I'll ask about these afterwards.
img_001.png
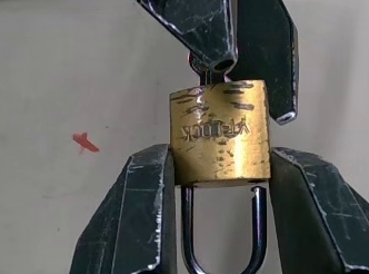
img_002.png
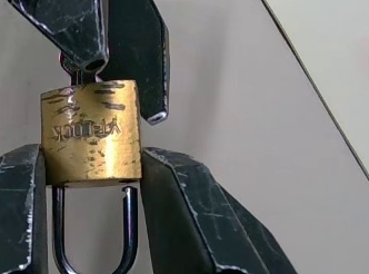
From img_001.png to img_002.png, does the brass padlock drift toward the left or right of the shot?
Left.
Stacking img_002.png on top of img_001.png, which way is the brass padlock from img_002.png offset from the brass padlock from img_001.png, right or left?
Left.
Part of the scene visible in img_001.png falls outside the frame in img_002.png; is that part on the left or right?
Left.
